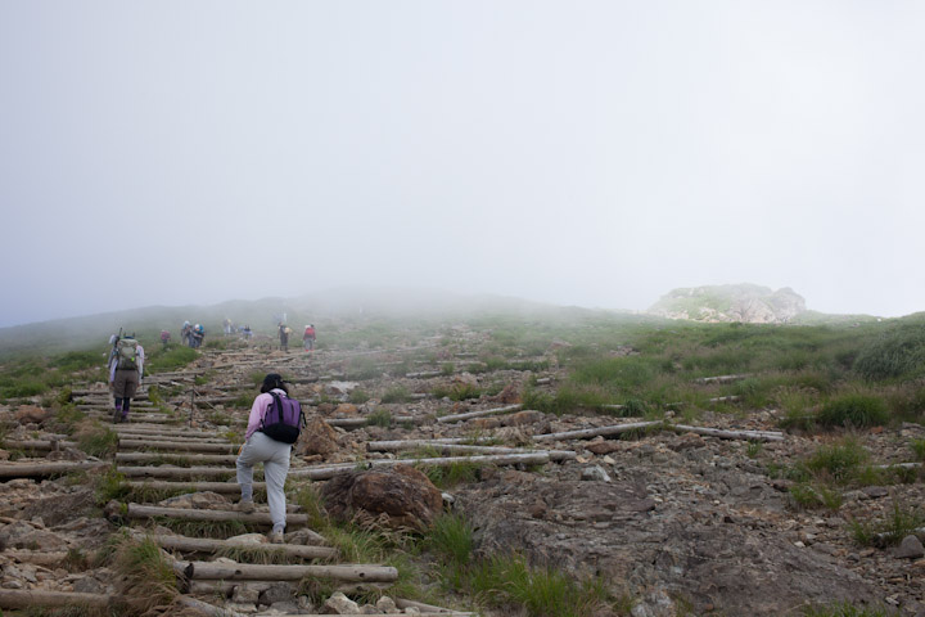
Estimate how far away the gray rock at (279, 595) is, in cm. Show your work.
Edge pixels: (259, 597), (295, 590)
Physical size ≈ 34.4 cm
Size in the image = √((295 − 259)² + (597 − 590)²) = 37 px
Focal length ≈ 520 px
Distance = focal length × physical size / size in the image = 520 × 34.4 / 37 = 483.5 cm
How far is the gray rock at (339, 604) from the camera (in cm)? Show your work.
Edge pixels: (322, 608), (360, 608)
Physical size ≈ 34.0 cm
Size in the image = 360 − 322 = 38 px
Distance = focal length × physical size / size in the image = 520 × 34.0 / 38 = 465.3 cm
